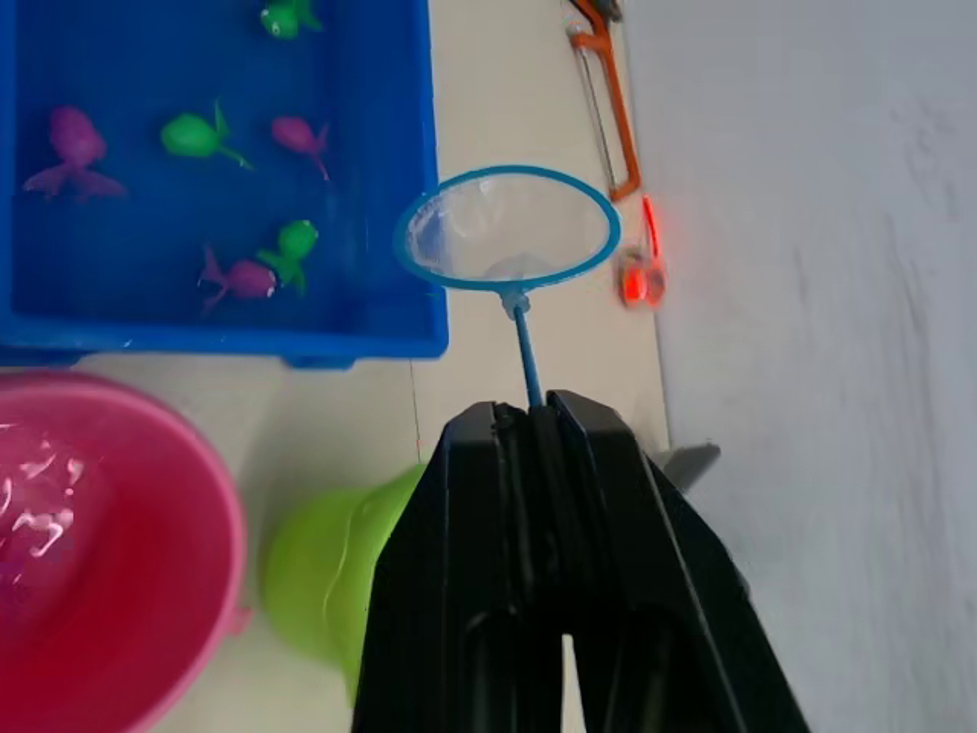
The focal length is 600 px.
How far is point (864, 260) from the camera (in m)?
0.557
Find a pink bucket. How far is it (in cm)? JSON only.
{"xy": [124, 527], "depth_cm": 21.6}
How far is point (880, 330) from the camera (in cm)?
55.2
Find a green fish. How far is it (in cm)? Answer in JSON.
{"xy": [296, 237], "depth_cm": 30.0}
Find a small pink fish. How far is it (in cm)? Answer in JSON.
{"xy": [249, 278], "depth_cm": 28.5}
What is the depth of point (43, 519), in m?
0.209
